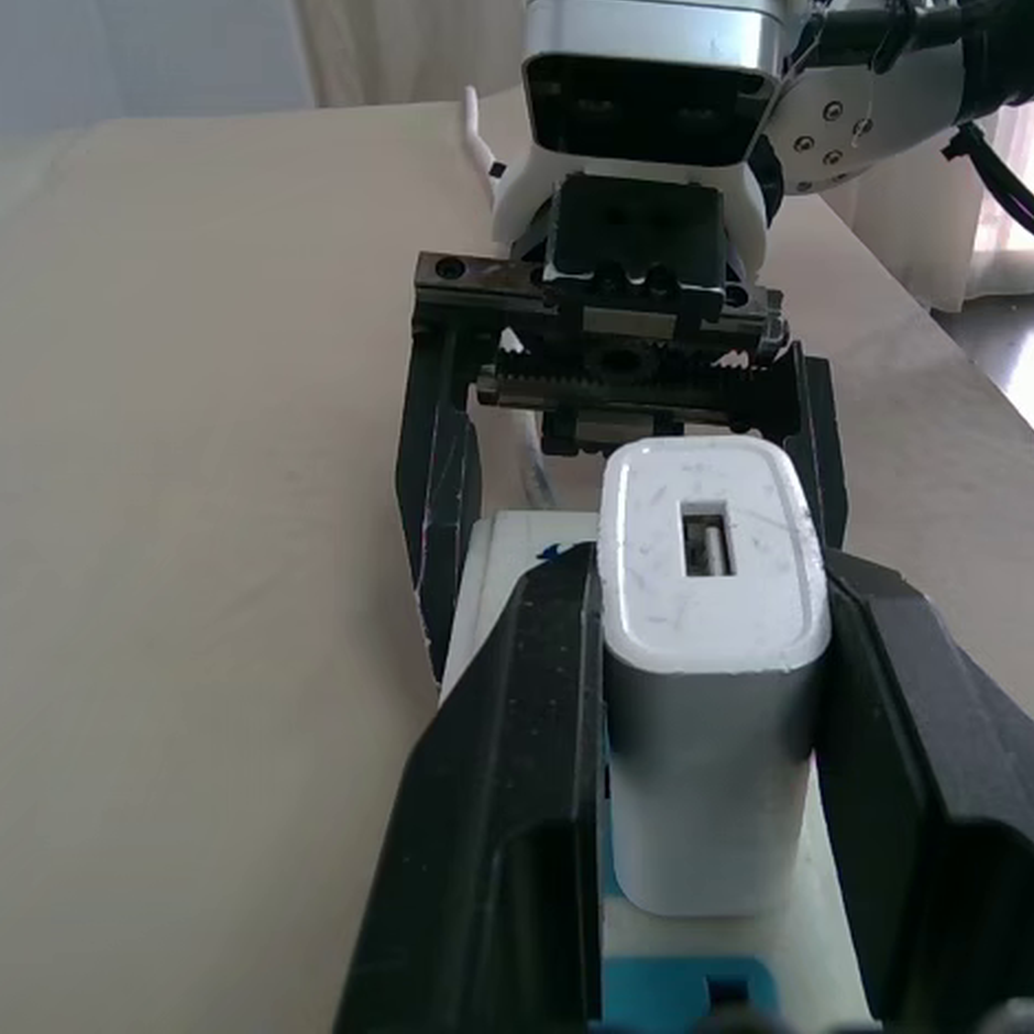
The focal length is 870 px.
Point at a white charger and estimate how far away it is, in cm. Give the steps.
Position in the image: (709, 544)
Opposite edges: (707, 438), (730, 915)
Span in the image = sqrt((730 - 707)**2 + (915 - 438)**2) = 478 px
Real span ~ 5.6 cm
Distance from the camera = focal length * real span / span in the image = 870 * 5.6 / 478 = 10.2 cm
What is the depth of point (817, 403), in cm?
17.2
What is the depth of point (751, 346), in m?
0.173
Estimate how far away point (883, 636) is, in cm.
7.5
